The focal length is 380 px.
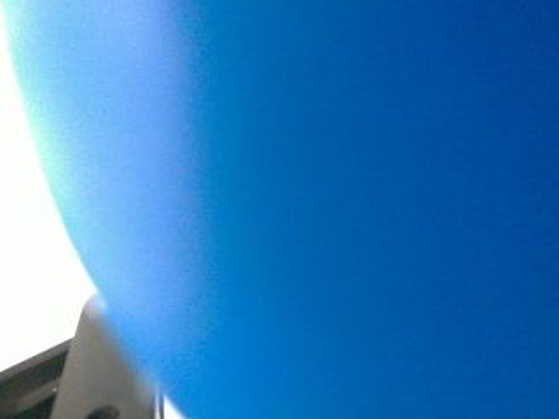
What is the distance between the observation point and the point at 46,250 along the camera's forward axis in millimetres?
182

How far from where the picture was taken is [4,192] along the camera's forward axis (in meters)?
0.205

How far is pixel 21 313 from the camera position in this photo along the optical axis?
16.3 centimetres

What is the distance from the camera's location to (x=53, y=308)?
16.4 centimetres

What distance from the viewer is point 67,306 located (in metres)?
0.165

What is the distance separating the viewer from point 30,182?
210mm

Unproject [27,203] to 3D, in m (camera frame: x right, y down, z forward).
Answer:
(-0.133, -0.003, 0.200)

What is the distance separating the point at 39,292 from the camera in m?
0.169

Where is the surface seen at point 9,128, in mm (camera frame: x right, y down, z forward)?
(-169, -51, 238)

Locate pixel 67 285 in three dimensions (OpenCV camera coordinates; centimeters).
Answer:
(-9.6, 3.4, 17.1)

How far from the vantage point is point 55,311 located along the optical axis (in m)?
0.163

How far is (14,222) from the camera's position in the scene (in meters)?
0.192
